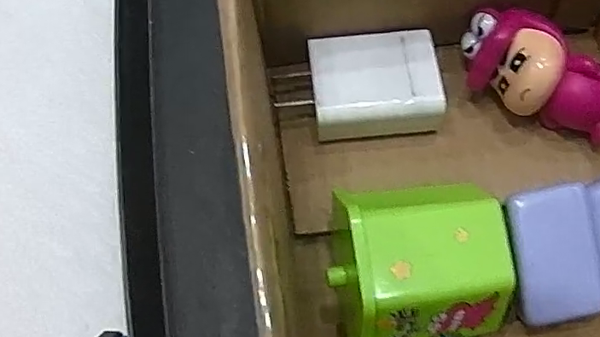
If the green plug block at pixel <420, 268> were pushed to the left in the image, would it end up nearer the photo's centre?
Yes.
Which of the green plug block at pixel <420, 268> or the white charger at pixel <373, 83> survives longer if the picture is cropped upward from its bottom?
The white charger.
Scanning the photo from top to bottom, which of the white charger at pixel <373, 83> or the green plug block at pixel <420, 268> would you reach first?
The white charger.
